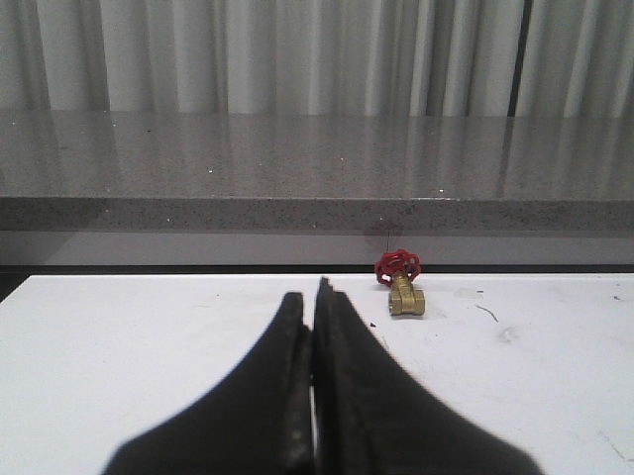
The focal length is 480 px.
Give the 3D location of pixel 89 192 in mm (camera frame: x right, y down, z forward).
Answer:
(-263, -27, 565)

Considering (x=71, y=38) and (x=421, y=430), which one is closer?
(x=421, y=430)

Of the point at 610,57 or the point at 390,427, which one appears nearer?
the point at 390,427

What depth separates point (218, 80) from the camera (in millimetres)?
1128

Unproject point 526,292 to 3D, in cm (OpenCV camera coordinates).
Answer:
(23.4, 8.6, 54.7)

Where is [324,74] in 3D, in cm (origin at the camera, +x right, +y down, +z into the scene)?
(1.5, -31.5, 108.7)

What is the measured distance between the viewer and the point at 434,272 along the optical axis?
0.597 meters

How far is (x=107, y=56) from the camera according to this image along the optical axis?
3.539 ft

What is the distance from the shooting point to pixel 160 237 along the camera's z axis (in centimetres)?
57.2

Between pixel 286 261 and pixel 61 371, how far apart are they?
0.863 ft

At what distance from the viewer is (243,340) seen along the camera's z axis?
1.488 ft

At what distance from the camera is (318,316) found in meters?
0.121

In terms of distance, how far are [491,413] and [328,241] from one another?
26.8 cm

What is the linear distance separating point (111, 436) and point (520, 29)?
1.129 m

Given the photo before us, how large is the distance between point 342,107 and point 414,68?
0.599 ft

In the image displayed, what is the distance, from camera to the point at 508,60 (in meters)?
1.113

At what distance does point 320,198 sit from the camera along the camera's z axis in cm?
55.8

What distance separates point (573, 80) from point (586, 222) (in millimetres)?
692

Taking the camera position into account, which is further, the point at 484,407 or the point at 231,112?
the point at 231,112

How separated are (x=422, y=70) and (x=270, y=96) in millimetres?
348

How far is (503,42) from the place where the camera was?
1.099m

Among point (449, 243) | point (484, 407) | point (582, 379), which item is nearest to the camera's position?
point (484, 407)

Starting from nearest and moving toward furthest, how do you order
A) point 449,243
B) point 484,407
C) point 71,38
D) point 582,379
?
1. point 484,407
2. point 582,379
3. point 449,243
4. point 71,38
